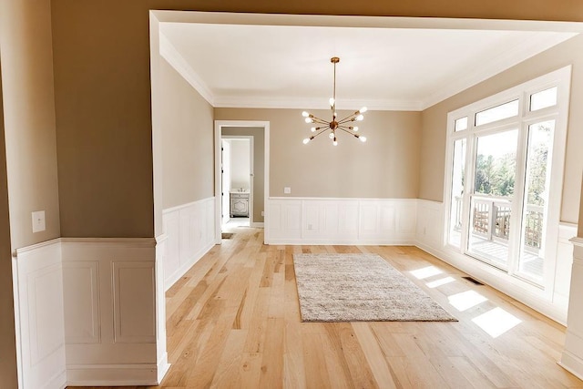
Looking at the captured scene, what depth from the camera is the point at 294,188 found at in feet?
17.5

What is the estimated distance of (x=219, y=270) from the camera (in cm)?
388

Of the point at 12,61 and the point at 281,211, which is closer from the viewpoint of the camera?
the point at 12,61

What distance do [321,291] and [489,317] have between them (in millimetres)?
1698

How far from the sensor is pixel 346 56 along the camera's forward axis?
329 cm

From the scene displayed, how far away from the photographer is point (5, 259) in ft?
4.66

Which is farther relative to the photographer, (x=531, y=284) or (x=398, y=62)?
(x=398, y=62)

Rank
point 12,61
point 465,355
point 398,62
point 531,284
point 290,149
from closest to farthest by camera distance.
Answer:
point 12,61
point 465,355
point 531,284
point 398,62
point 290,149

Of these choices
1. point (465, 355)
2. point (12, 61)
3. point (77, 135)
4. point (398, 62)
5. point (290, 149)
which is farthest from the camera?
point (290, 149)

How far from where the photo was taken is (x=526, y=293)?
290 cm

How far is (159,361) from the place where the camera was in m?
1.80

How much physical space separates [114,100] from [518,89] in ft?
13.1

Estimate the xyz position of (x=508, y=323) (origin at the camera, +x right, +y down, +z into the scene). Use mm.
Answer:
(2066, 1230, 2512)

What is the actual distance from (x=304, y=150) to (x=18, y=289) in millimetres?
4414

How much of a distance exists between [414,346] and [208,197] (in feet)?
12.8

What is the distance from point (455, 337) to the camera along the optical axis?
7.49 ft

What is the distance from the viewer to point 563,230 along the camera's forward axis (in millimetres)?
2516

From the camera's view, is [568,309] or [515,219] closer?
[568,309]

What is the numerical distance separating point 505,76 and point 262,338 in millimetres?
4049

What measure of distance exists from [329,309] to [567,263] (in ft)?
7.49

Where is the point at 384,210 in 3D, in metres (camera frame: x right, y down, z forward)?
(1.90, 0.33, 5.38)

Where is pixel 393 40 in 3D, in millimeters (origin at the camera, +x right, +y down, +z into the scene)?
(1118, -1679, 2881)

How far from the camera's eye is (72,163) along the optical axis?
169 cm
